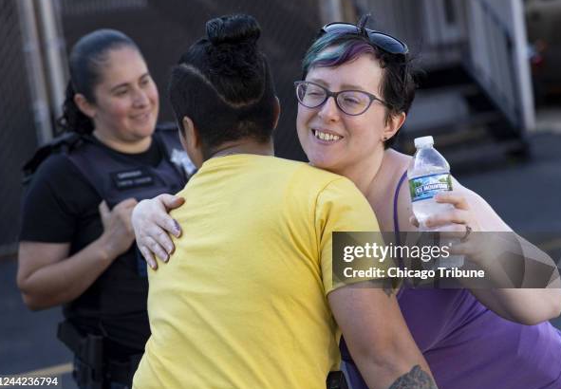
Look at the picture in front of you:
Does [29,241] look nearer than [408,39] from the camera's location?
Yes

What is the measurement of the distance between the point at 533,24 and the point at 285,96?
729 centimetres

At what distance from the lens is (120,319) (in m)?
3.45

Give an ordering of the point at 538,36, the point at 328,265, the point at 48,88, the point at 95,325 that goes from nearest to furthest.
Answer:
the point at 328,265 → the point at 95,325 → the point at 48,88 → the point at 538,36

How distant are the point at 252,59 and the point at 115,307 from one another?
1443 mm

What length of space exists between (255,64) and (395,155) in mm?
484

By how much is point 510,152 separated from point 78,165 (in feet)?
31.8

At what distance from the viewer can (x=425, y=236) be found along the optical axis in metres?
2.19

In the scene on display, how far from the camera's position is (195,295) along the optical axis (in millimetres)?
2168

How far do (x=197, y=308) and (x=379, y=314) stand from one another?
419 mm

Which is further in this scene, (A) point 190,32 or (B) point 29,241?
(A) point 190,32

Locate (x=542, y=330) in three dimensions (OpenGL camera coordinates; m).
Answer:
(0.73, -0.38, -2.60)

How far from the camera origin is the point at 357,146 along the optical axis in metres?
2.39

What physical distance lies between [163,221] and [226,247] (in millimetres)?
294

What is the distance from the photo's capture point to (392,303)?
6.93 feet

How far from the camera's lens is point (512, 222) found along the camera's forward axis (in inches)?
353

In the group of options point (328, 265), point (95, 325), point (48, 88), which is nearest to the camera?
point (328, 265)

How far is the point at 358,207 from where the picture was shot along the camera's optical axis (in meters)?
2.10

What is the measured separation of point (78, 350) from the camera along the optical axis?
3.44 m

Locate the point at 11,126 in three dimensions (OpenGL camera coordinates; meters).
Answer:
(-2.83, 0.71, -9.80)

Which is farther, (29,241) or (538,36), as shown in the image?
(538,36)

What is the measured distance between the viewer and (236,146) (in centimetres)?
232

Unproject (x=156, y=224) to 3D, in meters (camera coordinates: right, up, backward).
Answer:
(-0.32, -0.08, -2.41)
